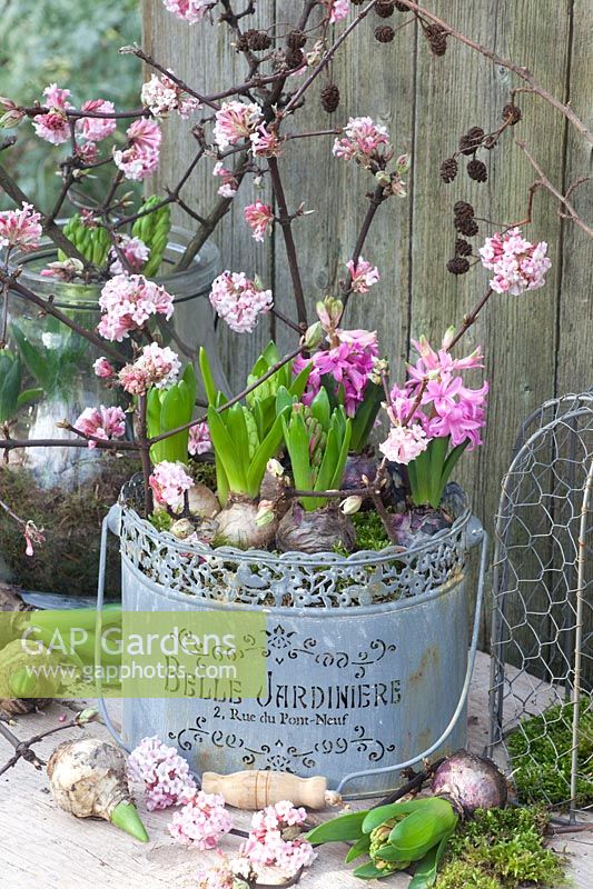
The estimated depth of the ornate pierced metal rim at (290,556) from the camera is 1341mm.
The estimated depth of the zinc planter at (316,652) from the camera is 1357mm.
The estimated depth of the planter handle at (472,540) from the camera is 1420mm.
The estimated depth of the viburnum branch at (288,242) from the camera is 1479mm.
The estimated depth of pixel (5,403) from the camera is 1578mm.
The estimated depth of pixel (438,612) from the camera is 1388mm.
